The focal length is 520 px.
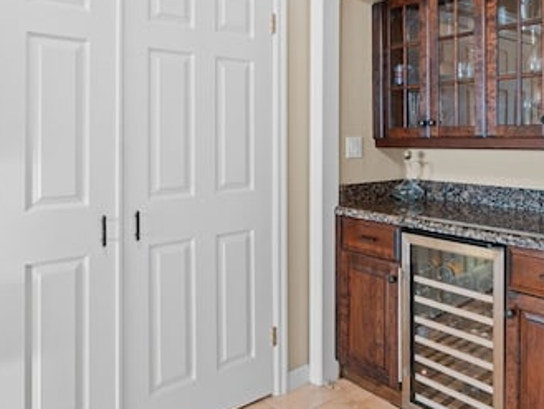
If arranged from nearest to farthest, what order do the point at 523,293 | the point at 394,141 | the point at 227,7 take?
the point at 523,293
the point at 227,7
the point at 394,141

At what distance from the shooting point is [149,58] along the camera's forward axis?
2200 mm

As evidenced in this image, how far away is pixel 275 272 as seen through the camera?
2721mm

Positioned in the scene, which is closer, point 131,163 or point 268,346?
point 131,163

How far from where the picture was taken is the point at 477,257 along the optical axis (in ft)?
6.83

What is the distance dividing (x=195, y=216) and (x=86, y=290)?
0.53 metres

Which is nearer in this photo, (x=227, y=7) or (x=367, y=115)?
(x=227, y=7)

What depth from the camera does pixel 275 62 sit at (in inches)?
101

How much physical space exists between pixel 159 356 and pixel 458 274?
4.39ft

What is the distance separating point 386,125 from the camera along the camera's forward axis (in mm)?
2884

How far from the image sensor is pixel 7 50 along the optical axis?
1.89m

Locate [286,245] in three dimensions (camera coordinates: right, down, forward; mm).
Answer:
(89, 205, 2738)

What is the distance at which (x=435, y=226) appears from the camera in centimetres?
221

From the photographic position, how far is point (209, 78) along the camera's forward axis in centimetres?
237

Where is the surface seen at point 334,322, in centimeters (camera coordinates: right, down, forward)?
(35, 62, 286)

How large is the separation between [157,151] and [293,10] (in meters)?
1.04

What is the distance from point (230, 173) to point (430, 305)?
1.11 metres

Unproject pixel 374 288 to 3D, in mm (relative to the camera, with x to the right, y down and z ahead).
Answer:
(517, 411, 2586)

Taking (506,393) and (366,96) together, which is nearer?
(506,393)

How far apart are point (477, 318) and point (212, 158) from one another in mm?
1351

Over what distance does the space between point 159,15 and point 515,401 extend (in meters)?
2.12

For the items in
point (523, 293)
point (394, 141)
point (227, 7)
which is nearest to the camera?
point (523, 293)

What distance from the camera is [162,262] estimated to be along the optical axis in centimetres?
236
